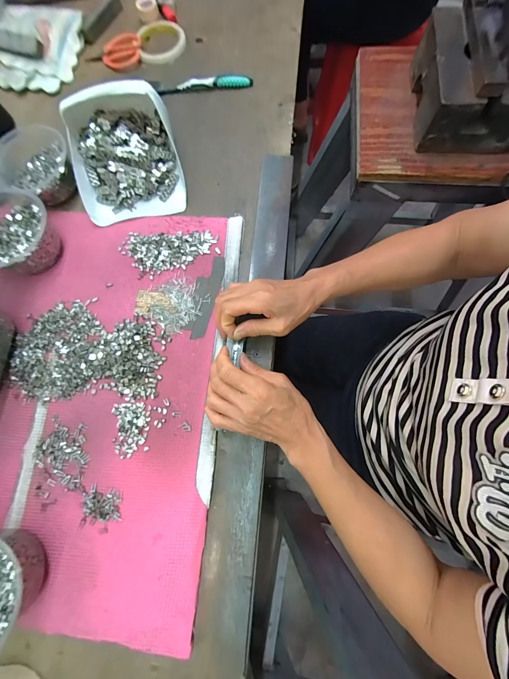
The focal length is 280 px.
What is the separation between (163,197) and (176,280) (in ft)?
0.491

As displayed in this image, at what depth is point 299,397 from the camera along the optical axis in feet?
1.039

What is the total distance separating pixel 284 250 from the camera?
1.336 feet

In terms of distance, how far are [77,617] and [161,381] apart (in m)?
0.267

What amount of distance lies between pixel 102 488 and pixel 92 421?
0.267 feet

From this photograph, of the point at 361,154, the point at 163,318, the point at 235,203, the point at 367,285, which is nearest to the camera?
the point at 367,285

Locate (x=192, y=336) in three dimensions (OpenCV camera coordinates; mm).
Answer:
(-83, -4, 378)

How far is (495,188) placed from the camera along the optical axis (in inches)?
18.76

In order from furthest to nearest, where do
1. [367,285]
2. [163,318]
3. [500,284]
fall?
[163,318] > [367,285] > [500,284]

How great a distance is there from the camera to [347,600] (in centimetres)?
55.1

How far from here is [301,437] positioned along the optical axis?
0.303 m

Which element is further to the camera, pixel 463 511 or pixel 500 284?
pixel 500 284

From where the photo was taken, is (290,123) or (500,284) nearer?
(500,284)

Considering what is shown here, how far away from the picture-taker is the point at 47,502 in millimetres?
336

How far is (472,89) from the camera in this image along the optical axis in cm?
40.2

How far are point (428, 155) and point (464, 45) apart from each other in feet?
0.486

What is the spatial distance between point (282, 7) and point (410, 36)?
0.563m

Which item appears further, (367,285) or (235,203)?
(235,203)

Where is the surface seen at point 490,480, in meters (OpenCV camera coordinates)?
(0.174, 0.104, 0.206)

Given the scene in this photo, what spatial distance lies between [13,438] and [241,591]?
0.334 metres

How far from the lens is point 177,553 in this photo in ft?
1.037

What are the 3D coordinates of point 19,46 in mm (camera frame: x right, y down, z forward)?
(-437, -543, 520)

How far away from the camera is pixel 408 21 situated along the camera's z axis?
2.949 feet
